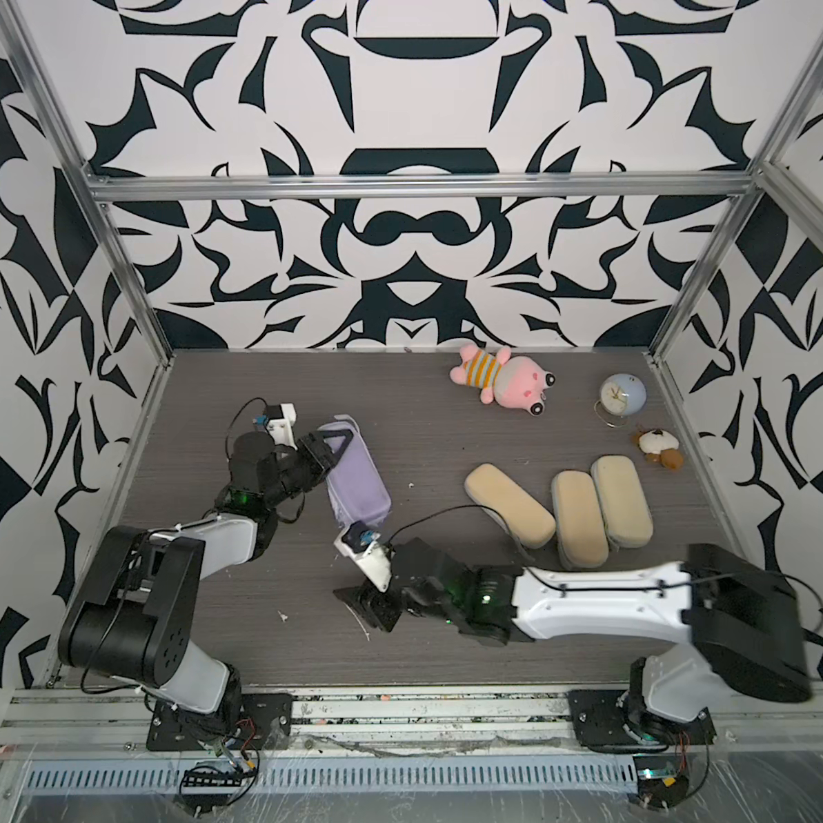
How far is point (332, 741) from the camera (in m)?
0.740
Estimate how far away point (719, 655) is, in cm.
42.5
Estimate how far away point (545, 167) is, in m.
0.938
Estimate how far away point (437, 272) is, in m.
1.118
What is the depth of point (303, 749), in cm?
73.2
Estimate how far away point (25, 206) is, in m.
0.781
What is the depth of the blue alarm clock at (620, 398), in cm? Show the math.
Opposite edges: (601, 417), (640, 378)
Real span ≈ 10.8 cm
Apparent span = √((640 - 601)² + (417 - 378)²) = 55 px
Focal length ≈ 520 px
Distance from the camera = focal length × real span / apparent span = 520 × 10.8 / 55 = 102.1 cm
